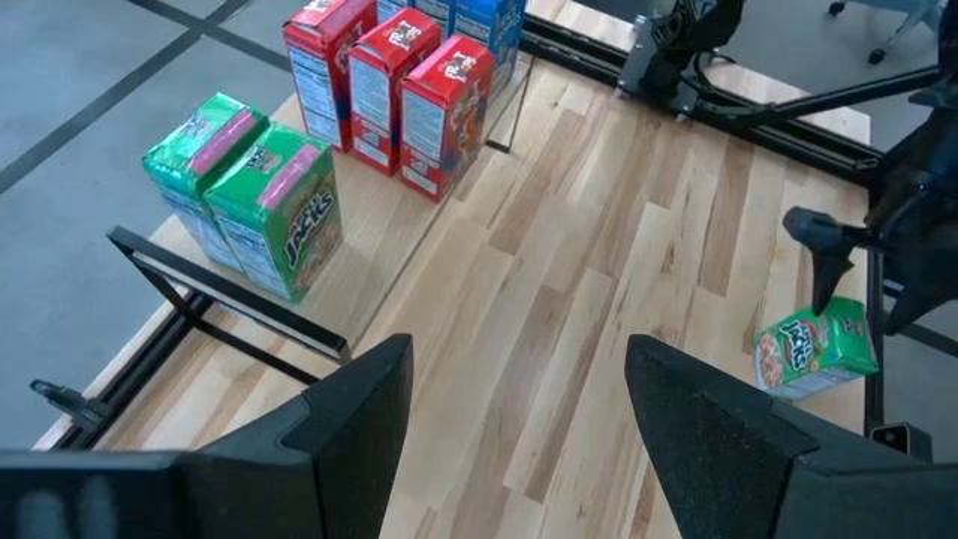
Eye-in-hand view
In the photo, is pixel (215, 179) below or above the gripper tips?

above

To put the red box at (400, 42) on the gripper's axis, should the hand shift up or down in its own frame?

up

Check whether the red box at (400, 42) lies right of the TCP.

no

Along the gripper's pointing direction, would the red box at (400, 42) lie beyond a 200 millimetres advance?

yes

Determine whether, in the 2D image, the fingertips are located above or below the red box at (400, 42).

below

